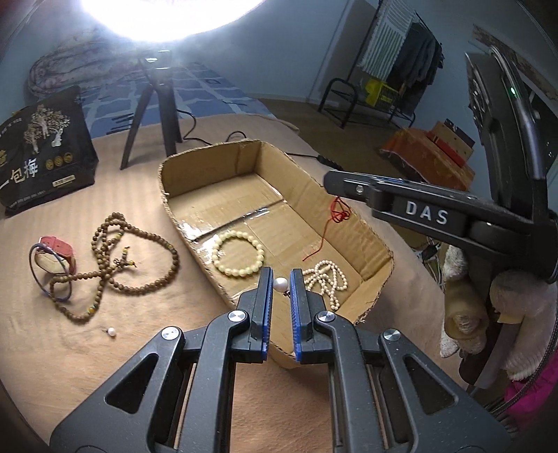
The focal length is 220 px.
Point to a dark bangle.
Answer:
(51,272)

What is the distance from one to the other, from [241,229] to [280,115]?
4.921 feet

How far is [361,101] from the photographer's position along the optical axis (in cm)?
169.0

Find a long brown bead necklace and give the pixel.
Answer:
(115, 265)

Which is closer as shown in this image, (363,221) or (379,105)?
(363,221)

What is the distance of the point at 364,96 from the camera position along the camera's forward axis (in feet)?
5.494

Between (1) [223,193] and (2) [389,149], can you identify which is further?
(2) [389,149]

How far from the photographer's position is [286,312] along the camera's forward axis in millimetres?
209

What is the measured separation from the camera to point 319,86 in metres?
1.875

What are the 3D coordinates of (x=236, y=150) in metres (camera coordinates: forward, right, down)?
(0.304, -0.064, -0.103)

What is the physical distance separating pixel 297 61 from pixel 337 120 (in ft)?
2.199

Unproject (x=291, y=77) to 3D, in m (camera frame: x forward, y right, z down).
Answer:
(1.661, 0.112, -1.310)

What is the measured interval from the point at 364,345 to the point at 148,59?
34.9 centimetres

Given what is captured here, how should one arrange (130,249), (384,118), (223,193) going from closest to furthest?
(130,249), (223,193), (384,118)

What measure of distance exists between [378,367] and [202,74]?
3.879 feet

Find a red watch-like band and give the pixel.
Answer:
(61,251)

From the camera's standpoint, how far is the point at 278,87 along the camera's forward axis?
170.1 cm

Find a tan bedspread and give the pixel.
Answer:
(52, 348)

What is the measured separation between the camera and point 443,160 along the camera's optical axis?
1.136 m

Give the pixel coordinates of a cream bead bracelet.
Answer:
(239, 253)

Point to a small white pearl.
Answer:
[280,284]

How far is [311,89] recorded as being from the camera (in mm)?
1861

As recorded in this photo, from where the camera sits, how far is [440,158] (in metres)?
1.159
